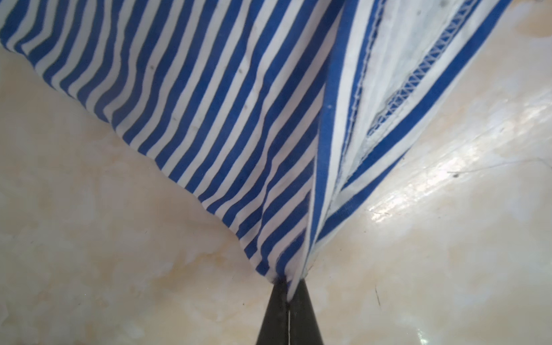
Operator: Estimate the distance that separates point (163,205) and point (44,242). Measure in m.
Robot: 0.091 m.
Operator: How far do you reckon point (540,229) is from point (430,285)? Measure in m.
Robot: 0.052 m.
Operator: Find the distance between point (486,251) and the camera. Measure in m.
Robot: 0.101 m.
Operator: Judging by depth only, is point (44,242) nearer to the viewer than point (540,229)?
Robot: No.
